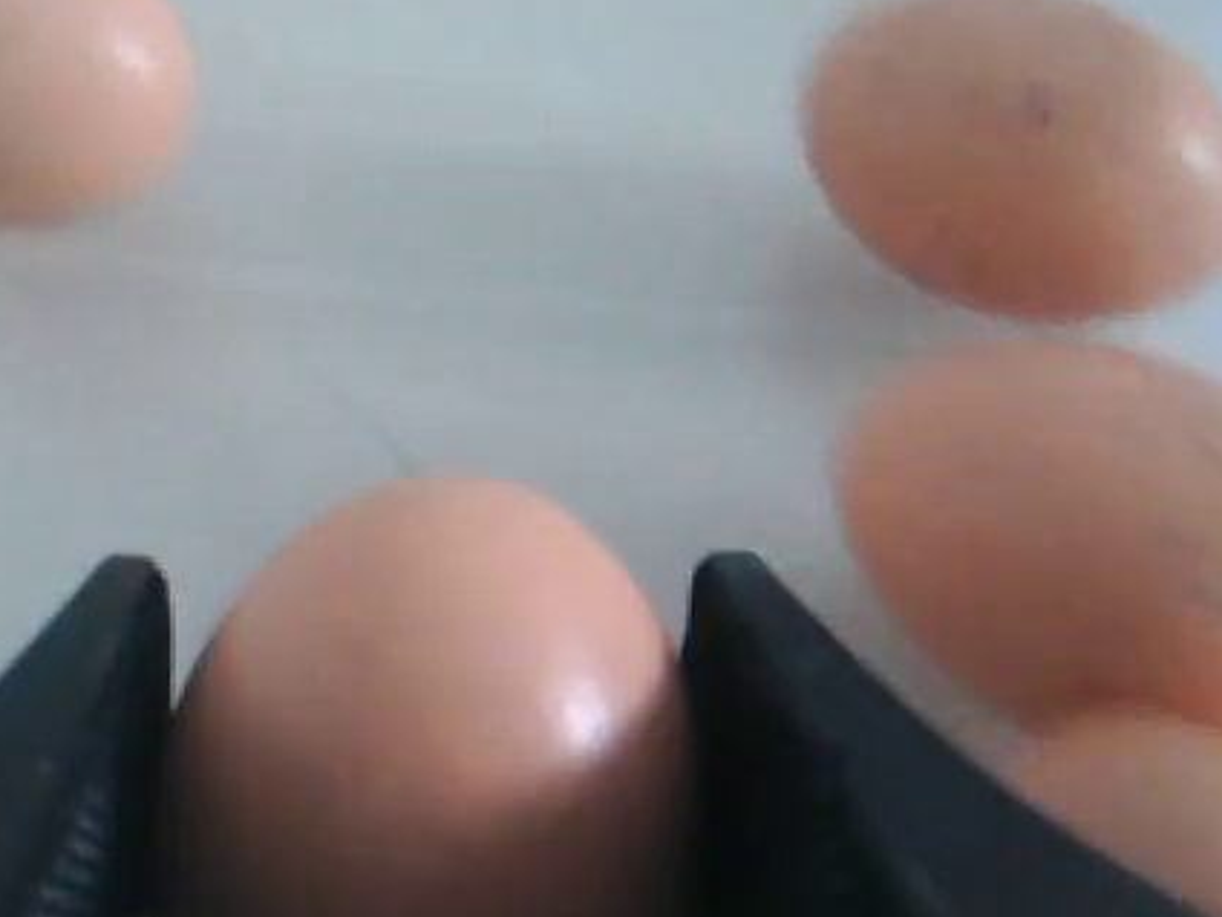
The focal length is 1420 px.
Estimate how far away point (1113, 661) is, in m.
0.172
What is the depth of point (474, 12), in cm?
31.3
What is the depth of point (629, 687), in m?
0.097
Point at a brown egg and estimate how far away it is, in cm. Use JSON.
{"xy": [427, 794], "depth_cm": 8.9}
